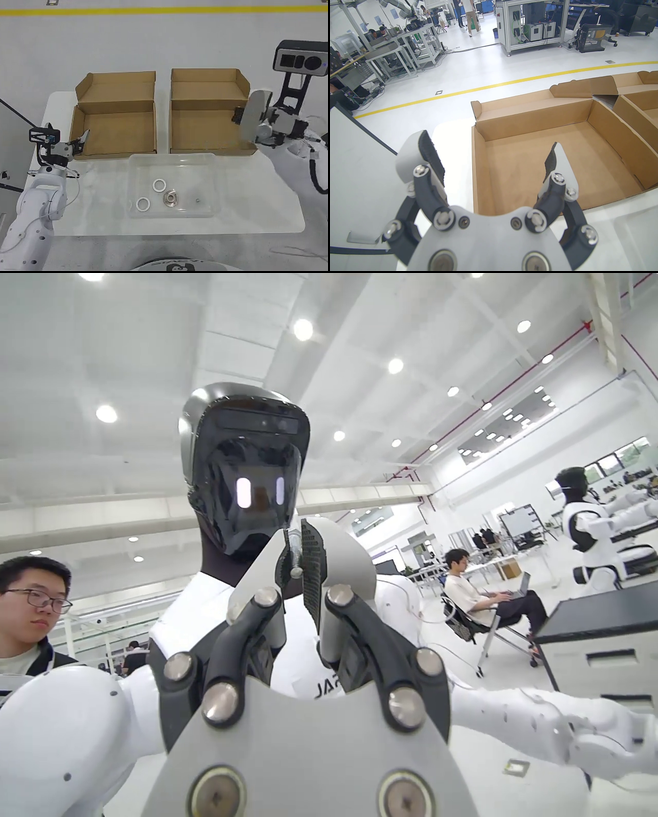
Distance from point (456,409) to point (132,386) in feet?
Around 21.5 feet, point to point.
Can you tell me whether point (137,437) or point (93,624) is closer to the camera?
Point (137,437) sits closer.
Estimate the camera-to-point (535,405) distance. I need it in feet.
The depth is 18.3 feet.
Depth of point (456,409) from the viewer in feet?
Close to 19.2 feet.
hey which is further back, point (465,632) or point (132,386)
My answer is point (132,386).
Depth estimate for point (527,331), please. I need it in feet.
I'd estimate 14.2 feet.
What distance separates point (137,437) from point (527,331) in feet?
My estimate is 24.2 feet.
